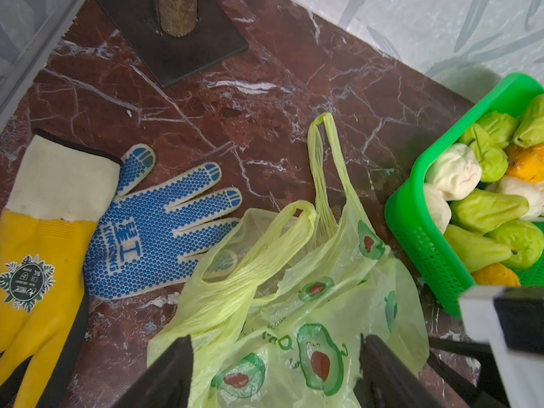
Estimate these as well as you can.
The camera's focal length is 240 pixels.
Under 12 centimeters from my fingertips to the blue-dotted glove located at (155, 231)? no
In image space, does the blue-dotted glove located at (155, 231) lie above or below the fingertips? above
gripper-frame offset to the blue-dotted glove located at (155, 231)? left 13.2 centimeters, down 4.7 centimeters, forward 16.3 centimeters
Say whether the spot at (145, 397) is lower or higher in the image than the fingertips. lower
